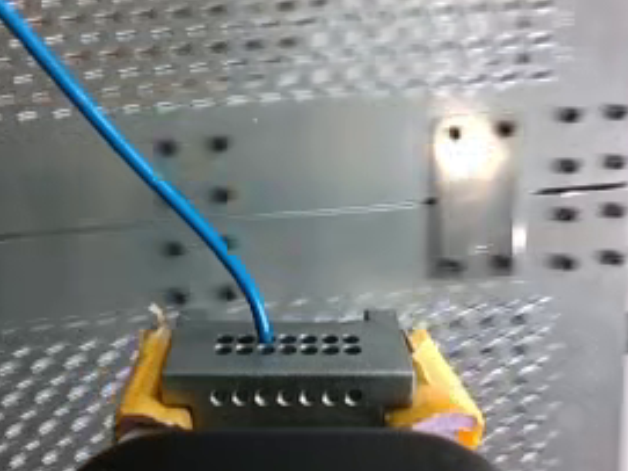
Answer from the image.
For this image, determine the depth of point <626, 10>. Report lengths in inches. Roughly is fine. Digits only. 17
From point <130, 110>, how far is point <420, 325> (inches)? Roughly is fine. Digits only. 9
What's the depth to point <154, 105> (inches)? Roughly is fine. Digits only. 16
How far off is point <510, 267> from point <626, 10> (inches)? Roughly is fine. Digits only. 6
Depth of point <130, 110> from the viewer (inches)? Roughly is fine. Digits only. 16
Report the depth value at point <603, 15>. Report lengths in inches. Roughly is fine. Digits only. 17
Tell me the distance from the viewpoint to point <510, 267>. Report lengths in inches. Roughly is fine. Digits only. 17
